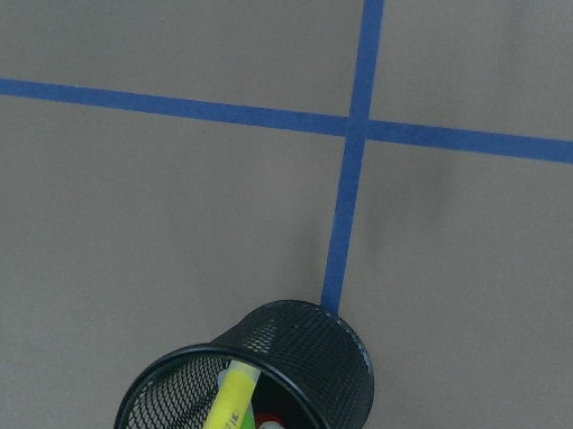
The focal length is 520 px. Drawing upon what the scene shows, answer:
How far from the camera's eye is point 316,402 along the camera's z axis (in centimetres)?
18.4

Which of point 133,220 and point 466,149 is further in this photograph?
point 133,220

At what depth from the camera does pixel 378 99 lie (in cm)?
25.8

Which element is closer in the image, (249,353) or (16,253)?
(249,353)

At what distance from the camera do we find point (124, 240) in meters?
0.305

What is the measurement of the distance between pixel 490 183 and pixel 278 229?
0.107 meters

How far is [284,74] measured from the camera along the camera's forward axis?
27.1cm

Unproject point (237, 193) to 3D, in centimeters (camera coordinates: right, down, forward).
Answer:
(-2.7, -1.1, 28.3)

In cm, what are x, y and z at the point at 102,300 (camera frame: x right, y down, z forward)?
(-11.0, 5.1, 31.1)

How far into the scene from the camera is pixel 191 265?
293 millimetres

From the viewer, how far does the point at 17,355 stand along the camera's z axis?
13.07 inches

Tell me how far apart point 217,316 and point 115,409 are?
90 mm

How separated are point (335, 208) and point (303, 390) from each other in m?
0.108

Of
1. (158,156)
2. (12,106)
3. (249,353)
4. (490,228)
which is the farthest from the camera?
(12,106)

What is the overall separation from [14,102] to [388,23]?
9.14 inches

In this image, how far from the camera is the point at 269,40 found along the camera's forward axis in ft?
0.895

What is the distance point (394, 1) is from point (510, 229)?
0.404 ft

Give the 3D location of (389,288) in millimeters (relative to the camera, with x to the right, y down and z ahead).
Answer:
(51, 37, 262)

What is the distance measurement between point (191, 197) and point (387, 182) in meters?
0.108

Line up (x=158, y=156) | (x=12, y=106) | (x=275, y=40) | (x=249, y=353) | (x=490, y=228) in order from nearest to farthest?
(x=249, y=353) → (x=490, y=228) → (x=275, y=40) → (x=158, y=156) → (x=12, y=106)

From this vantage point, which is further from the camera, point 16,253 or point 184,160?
point 16,253

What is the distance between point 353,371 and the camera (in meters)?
0.237

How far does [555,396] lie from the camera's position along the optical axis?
9.58 inches
